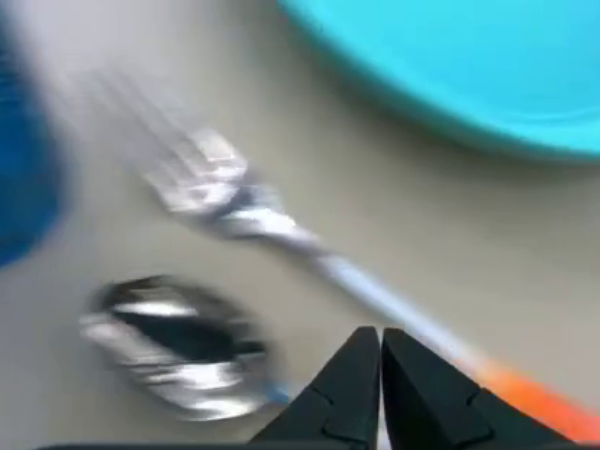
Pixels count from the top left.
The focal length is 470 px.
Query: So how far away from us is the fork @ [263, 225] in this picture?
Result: 0.149 m
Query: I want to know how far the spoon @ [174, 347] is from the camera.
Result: 0.132 m
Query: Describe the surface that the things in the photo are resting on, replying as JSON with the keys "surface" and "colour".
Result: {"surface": "flat, plain tabletop or worktop", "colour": "pale beige-grey"}
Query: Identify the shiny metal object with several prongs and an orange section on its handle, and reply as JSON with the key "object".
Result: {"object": "fork"}
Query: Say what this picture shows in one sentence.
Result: A slightly blurry close-up shows a fork and a spoon lying on a pale surface, with part of a round turquoise dish-like item at the top right, a blue object at the left edge and black gripper fingers at the bottom.
